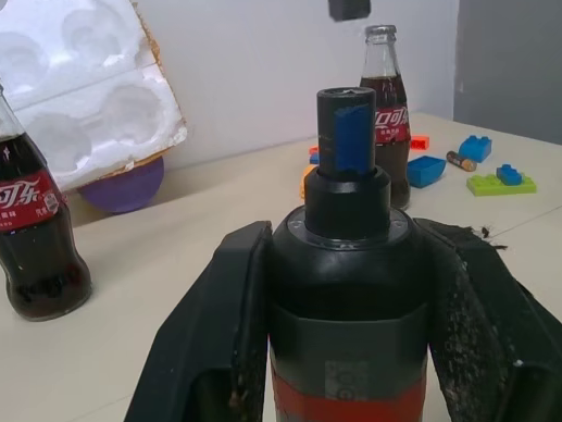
In this photo, of the point at x=135, y=1 and the point at x=329, y=356, the one closer to the camera is the point at x=329, y=356.
As the crow flies, the point at x=329, y=356 to the point at x=135, y=1 is 566 mm.
In this photo, of the point at x=398, y=356 and the point at x=13, y=32, the more distant one is the point at x=13, y=32.
